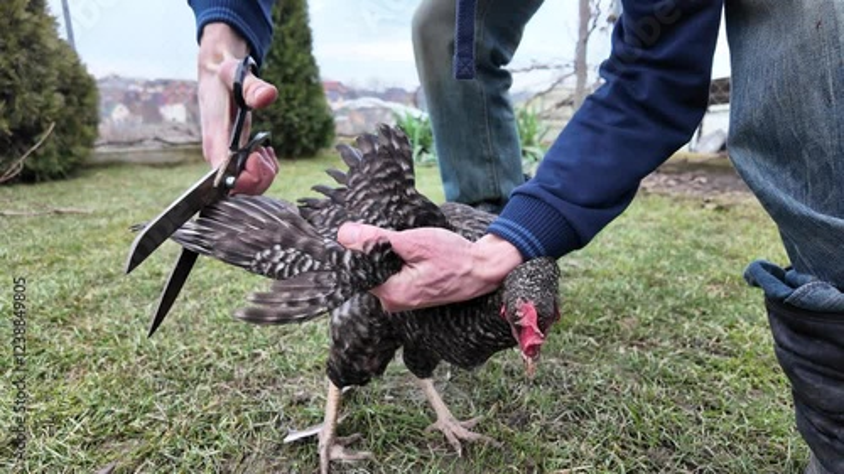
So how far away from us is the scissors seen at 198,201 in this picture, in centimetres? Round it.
about 66 centimetres
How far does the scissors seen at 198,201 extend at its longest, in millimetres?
about 259 millimetres
